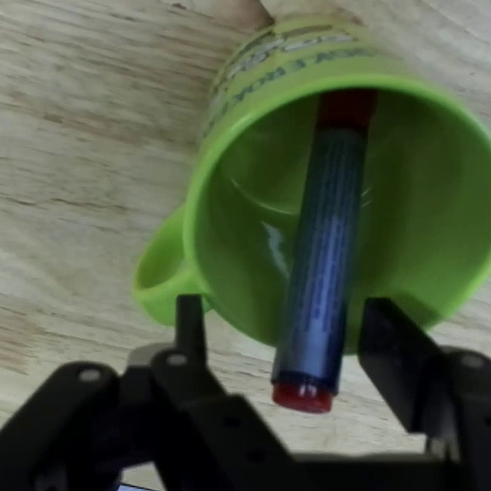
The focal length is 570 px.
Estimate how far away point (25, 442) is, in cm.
9.7
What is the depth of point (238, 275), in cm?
18.6
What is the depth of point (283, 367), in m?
0.16
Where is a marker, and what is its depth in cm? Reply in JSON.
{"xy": [313, 325], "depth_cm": 15.9}
